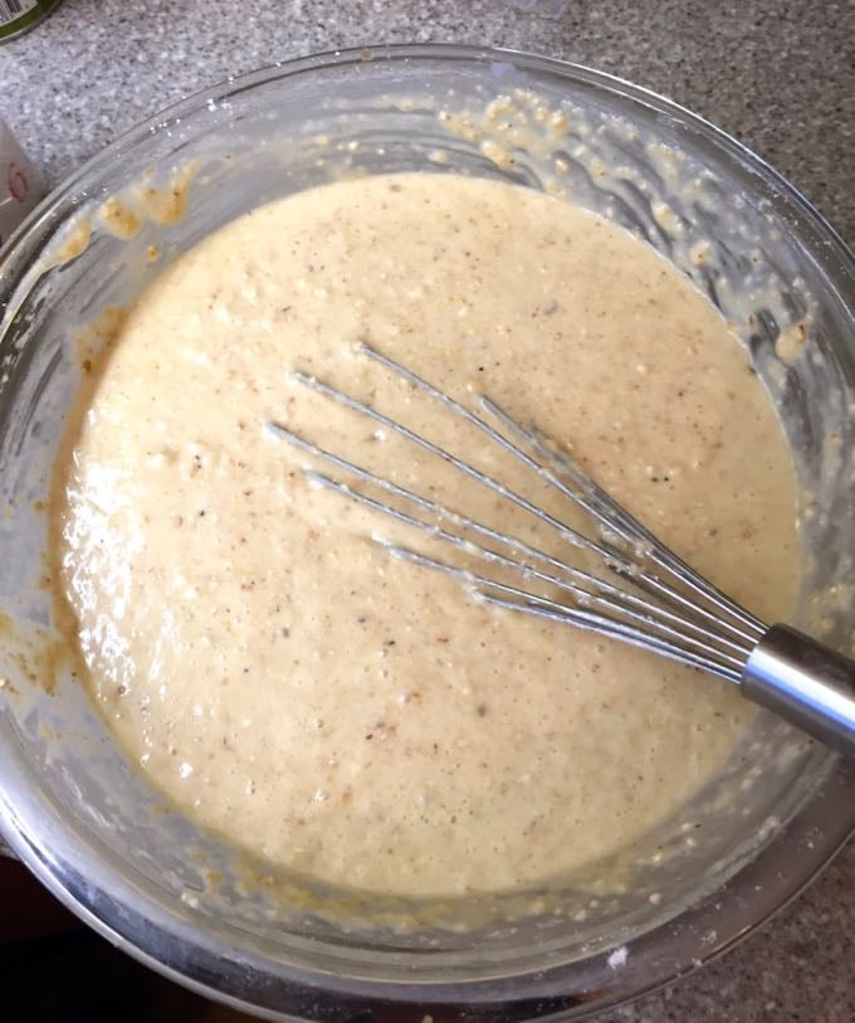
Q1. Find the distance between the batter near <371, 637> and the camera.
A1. ~384 mm

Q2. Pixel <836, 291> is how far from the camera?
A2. ~373 mm

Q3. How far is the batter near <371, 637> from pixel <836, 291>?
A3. ~143 mm

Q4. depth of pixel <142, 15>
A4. ~444 mm

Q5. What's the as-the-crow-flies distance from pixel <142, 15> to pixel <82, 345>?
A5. ~105 mm

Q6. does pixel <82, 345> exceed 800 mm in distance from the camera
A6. No

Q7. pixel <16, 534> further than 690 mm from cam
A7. No

